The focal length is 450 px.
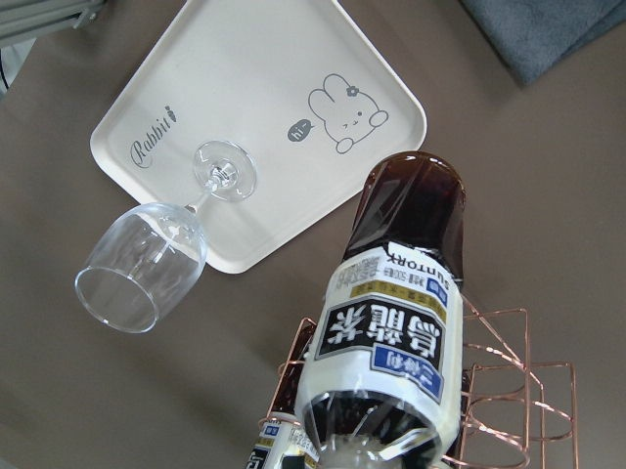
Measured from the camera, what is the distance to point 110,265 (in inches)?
11.91

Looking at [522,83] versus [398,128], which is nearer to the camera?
[522,83]

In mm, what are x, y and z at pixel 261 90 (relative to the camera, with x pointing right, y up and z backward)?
(-48, 130, -412)

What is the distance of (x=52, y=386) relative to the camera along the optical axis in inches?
33.39

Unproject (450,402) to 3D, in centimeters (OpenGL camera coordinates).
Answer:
(5.0, -6.2, -16.6)

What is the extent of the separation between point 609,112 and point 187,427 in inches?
30.91

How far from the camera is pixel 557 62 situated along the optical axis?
344 millimetres

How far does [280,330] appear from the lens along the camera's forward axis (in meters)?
0.60

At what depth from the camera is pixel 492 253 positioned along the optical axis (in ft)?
1.49

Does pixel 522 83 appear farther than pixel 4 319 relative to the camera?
No

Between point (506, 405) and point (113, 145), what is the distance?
0.56 meters

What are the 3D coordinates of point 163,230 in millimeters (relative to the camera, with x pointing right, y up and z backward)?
(-111, 2, -334)

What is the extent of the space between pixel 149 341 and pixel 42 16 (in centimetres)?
48.2

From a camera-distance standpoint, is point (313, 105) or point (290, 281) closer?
point (313, 105)

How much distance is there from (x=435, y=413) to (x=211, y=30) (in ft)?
1.18

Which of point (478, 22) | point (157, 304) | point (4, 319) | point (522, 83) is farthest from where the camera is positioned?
point (4, 319)

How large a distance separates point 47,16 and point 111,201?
23.7cm

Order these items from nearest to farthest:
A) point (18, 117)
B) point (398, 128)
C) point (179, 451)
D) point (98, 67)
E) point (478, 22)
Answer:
point (478, 22)
point (398, 128)
point (98, 67)
point (18, 117)
point (179, 451)

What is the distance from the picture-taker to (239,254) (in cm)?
53.6

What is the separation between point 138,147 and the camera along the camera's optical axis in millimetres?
481

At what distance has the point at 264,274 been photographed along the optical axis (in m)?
0.55

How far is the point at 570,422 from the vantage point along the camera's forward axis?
55.8cm

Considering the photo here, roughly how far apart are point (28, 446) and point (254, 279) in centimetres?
88.8
